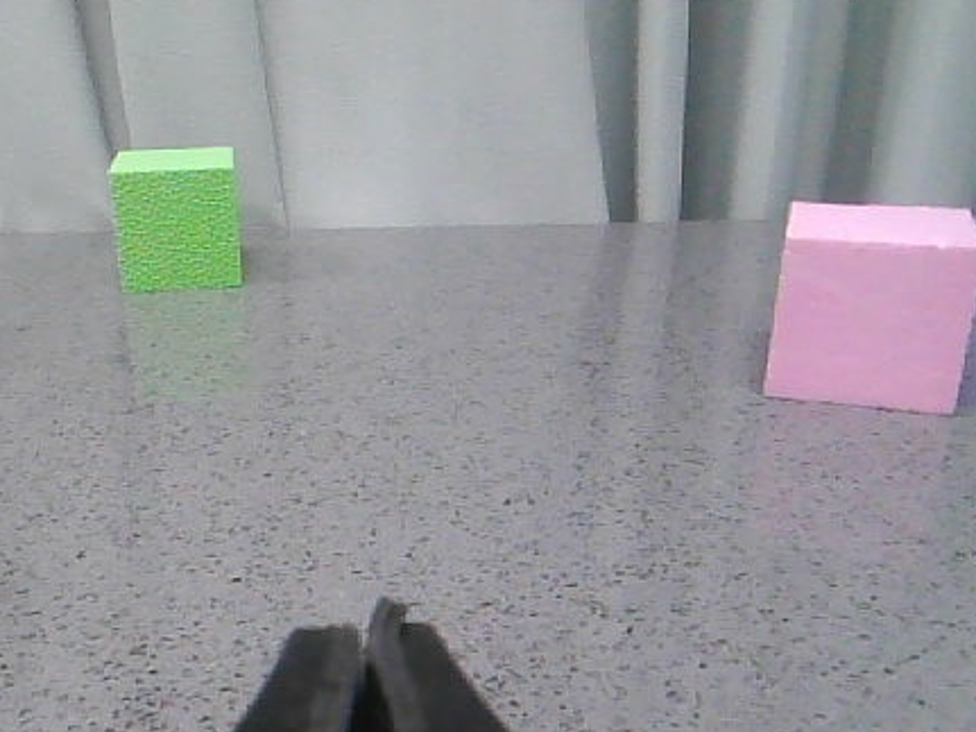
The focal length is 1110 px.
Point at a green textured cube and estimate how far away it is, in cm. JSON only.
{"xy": [180, 232], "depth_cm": 55.4}
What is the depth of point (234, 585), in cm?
30.0
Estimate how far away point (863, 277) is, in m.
0.38
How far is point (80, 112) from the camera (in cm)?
66.7
